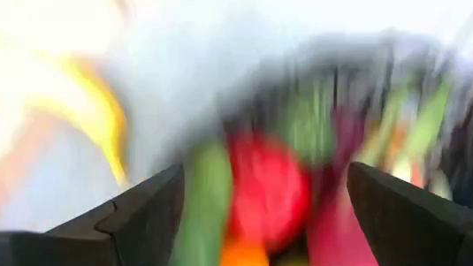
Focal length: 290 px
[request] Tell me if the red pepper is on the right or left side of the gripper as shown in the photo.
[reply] right
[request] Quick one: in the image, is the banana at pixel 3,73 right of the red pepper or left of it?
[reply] left
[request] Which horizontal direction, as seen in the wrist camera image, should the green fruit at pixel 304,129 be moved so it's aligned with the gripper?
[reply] left
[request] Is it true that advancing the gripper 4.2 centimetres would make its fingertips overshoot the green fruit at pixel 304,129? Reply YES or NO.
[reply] NO
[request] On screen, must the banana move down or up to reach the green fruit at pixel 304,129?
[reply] down
